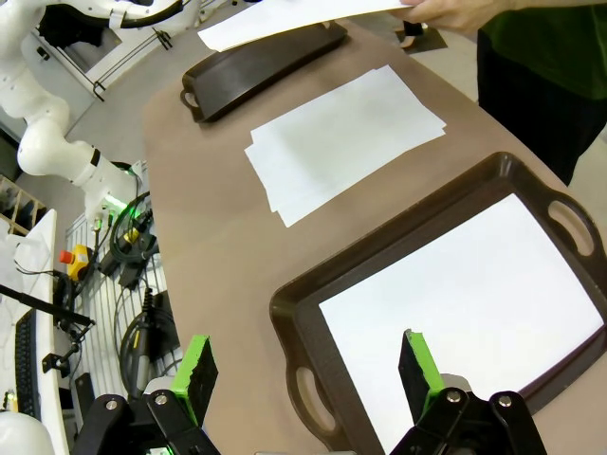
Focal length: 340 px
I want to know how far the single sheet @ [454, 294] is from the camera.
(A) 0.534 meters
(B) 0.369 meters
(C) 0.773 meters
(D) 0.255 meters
B
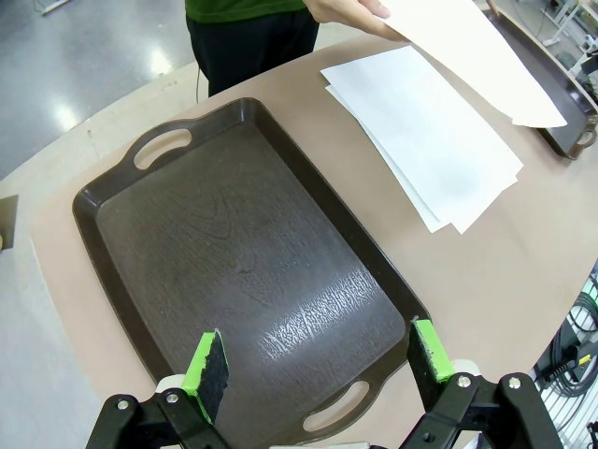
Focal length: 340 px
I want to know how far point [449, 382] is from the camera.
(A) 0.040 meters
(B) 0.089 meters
B
